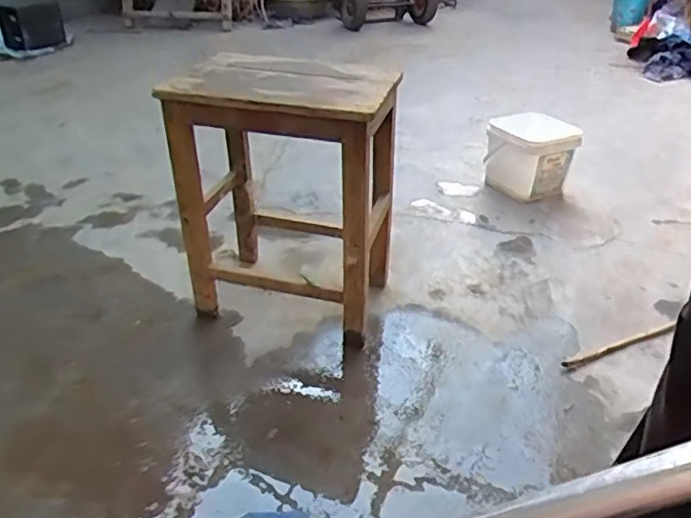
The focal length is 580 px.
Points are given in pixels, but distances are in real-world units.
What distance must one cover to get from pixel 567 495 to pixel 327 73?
0.94 meters

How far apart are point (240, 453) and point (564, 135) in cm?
126.1

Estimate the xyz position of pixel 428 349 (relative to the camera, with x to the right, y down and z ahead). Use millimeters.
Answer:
(156, 170, 1095)

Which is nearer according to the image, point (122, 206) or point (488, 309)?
point (488, 309)

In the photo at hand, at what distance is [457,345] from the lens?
3.693ft

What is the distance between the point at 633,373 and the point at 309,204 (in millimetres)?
972

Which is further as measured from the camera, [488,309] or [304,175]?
[304,175]

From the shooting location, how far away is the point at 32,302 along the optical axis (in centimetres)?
123.9

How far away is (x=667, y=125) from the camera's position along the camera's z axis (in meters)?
2.34

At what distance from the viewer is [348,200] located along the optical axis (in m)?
0.93

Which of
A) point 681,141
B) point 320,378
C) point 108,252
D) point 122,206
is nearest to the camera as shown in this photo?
point 320,378

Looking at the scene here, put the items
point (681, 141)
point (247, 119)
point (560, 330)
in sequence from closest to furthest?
point (247, 119)
point (560, 330)
point (681, 141)

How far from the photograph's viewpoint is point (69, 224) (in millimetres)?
1550

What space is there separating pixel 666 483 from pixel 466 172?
172.9 centimetres

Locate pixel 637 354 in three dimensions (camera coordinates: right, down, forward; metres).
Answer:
(0.551, 0.180, 1.106)

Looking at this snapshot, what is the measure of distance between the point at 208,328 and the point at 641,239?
3.661 ft

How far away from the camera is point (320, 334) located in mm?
1126

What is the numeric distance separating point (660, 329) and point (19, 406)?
1.19m

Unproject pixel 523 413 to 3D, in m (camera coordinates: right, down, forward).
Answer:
(0.292, 0.254, 0.961)

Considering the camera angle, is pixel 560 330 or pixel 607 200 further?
pixel 607 200

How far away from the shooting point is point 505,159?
5.792 feet

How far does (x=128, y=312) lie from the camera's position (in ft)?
3.88

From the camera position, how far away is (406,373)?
3.399 feet
